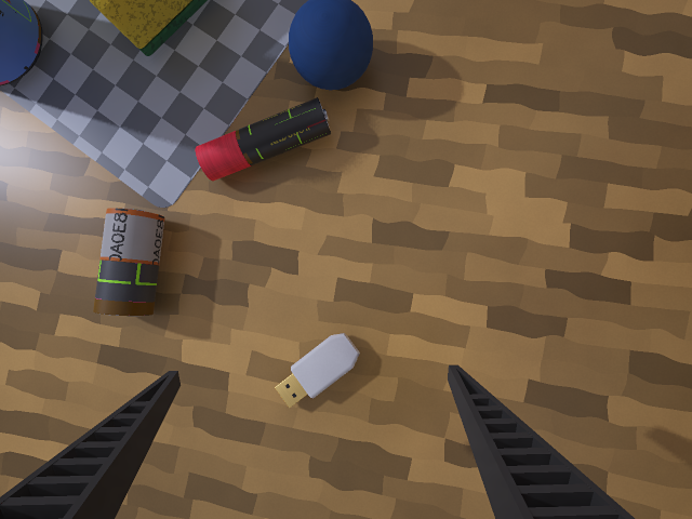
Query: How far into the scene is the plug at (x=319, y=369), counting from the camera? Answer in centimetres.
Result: 18.9 cm
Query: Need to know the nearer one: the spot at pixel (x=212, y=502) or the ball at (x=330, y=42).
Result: the ball at (x=330, y=42)
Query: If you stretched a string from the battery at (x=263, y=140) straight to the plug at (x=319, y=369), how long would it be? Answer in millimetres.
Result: 112 mm
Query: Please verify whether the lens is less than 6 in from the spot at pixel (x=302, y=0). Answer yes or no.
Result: no
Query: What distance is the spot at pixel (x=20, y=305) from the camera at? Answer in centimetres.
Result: 21.9 cm
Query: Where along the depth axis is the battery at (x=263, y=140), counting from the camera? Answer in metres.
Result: 0.193 m
